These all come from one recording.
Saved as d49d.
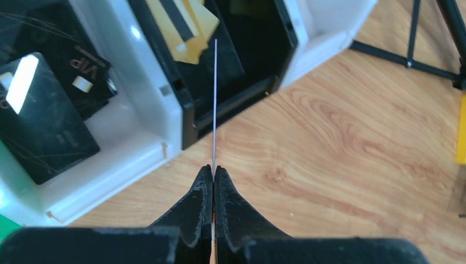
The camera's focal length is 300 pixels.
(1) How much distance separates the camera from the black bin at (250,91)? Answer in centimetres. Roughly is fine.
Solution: ~27 centimeters
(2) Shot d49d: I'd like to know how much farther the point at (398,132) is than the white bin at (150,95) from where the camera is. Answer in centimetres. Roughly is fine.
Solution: ~27 centimeters
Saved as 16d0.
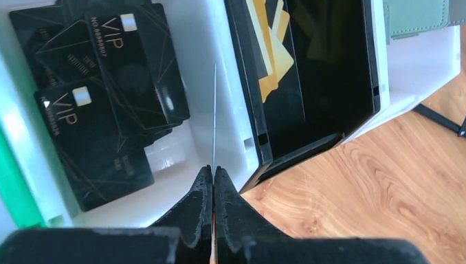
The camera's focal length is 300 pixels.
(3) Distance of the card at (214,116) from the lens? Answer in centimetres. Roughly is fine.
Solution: ~20 centimeters
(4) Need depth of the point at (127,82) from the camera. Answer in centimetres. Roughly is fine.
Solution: ~20 centimeters
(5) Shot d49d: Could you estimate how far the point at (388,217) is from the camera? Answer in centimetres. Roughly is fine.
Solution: ~47 centimeters
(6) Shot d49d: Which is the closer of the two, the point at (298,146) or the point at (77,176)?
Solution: the point at (77,176)
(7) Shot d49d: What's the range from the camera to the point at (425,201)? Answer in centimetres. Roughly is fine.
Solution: ~53 centimeters
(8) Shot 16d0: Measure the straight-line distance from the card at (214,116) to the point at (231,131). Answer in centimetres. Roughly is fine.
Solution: ~2 centimeters
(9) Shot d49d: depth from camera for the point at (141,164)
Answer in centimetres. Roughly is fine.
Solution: ~23 centimeters
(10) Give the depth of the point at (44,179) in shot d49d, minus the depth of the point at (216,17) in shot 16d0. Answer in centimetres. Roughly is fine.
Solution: 6 centimeters
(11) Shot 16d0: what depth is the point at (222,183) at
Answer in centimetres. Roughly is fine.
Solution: ~12 centimeters
